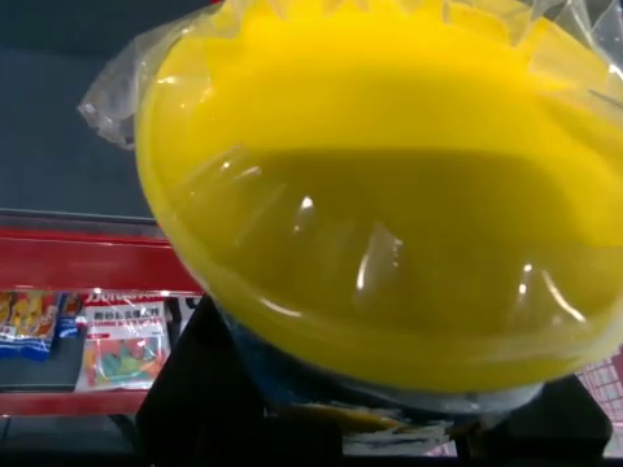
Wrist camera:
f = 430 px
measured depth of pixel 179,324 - 62 centimeters.
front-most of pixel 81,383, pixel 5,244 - Pixel 5,244.
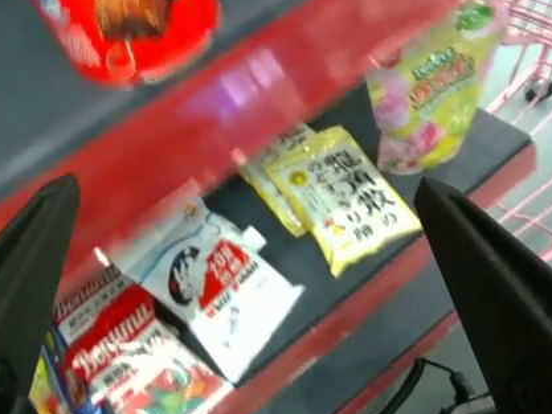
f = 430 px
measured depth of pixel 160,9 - 14 centimeters.
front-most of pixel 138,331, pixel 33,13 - Pixel 33,13.
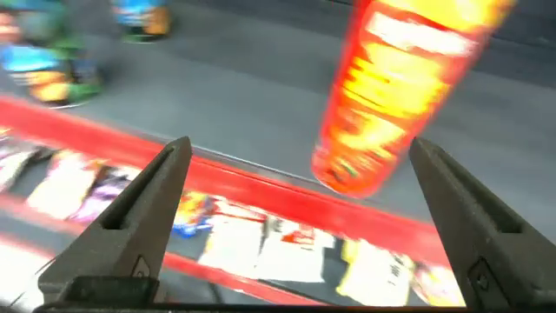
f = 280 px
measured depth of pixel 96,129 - 30 centimeters.
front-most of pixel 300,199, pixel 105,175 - Pixel 300,199.
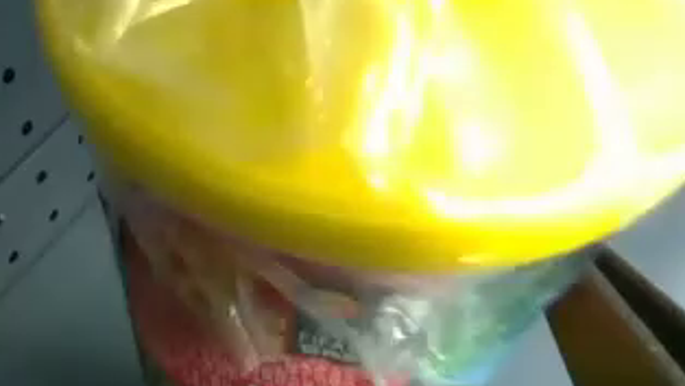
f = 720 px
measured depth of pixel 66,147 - 29 centimeters.
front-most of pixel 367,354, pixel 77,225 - Pixel 367,354.
